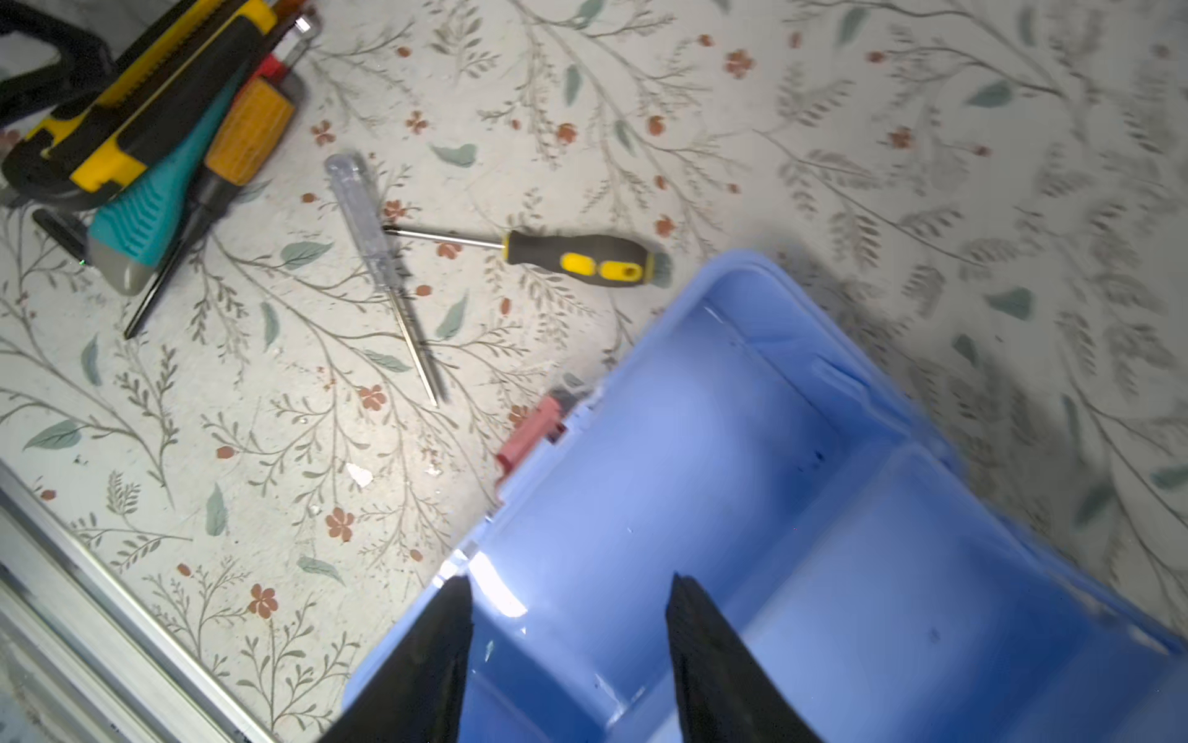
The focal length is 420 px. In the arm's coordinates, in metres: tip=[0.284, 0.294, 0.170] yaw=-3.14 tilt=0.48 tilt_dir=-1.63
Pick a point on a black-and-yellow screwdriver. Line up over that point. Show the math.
Black-and-yellow screwdriver: pixel (600, 259)
Spot straight below the gripper: (560, 456)
Offset right in the image ≈ 0.021 m
Offset up in the image ≈ 0.105 m
Image right, in the arm's axes = (cos(yaw), sin(yaw)) = (cos(-3.14), sin(-3.14)) = (-1.000, -0.002)
Image up, in the arm's axes = (-sin(yaw), cos(yaw)) = (0.002, -1.000)
Move = offset right × image right + offset up × image up = 0.021 × (-1.000, -0.002) + 0.105 × (0.002, -1.000) = (-0.021, -0.105) m
New position = tip + move = (0.284, 0.294) + (-0.021, -0.105) = (0.263, 0.189) m
Length of the move = √((-0.021)² + (-0.105)²) = 0.107 m
Lined up to begin with (within 0.02 m)? 0.107 ≥ 0.02, so no
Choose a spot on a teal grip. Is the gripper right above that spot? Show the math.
Teal grip: pixel (133, 225)
Spot straight below the gripper: (560, 456)
Offset right in the image ≈ -0.226 m
Offset up in the image ≈ 0.120 m
Image right, in the arm's axes = (cos(yaw), sin(yaw)) = (cos(-3.14), sin(-3.14)) = (-1.000, -0.002)
Image up, in the arm's axes = (-sin(yaw), cos(yaw)) = (0.002, -1.000)
Move = offset right × image right + offset up × image up = -0.226 × (-1.000, -0.002) + 0.120 × (0.002, -1.000) = (0.226, -0.120) m
New position = tip + move = (0.284, 0.294) + (0.226, -0.120) = (0.510, 0.174) m
Length of the move = √(0.226² + (-0.120)²) = 0.256 m
Lined up (within 0.02 m)? 0.256 ≥ 0.02, so no
